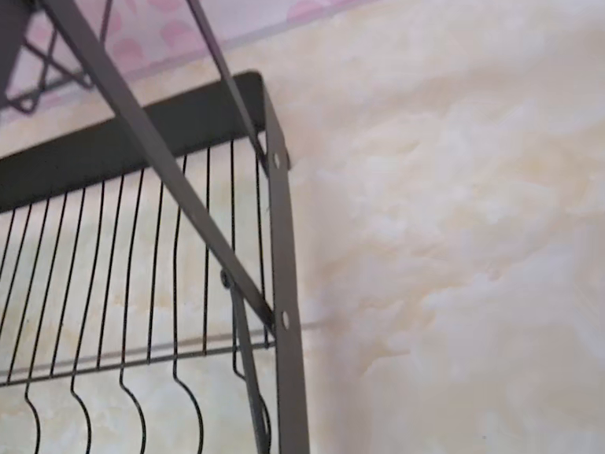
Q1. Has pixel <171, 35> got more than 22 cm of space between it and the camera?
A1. Yes.

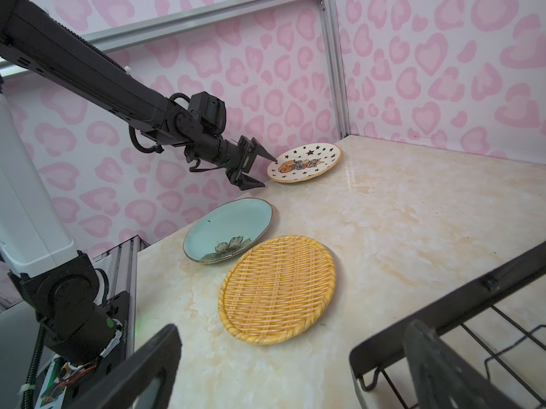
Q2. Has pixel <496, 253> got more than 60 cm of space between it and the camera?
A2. No.

